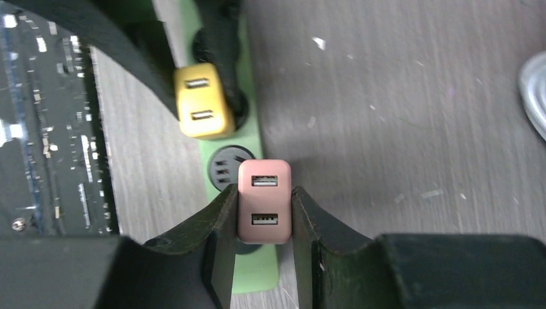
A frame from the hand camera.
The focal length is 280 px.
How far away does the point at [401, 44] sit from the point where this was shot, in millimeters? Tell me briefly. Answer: Somewhere near 222 millimeters.
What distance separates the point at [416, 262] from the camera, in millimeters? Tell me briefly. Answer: 31 millimeters from the camera.
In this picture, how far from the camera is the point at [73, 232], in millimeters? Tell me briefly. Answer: About 241 millimeters.
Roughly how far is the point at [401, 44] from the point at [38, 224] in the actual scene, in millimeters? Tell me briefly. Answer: It's about 341 millimeters.
